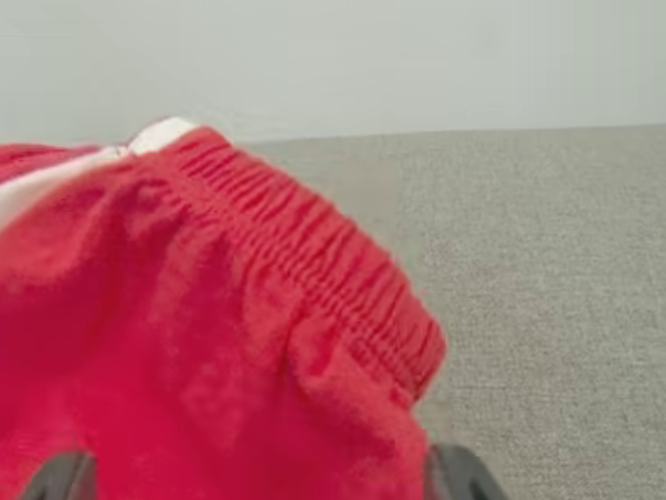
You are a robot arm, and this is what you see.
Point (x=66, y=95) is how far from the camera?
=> 64.3 cm.
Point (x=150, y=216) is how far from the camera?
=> 15.4 cm.
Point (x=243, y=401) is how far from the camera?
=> 14.5 cm.
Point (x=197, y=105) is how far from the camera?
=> 63.8 cm.
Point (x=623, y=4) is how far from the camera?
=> 59.1 cm.
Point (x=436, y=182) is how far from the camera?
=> 38.3 cm.
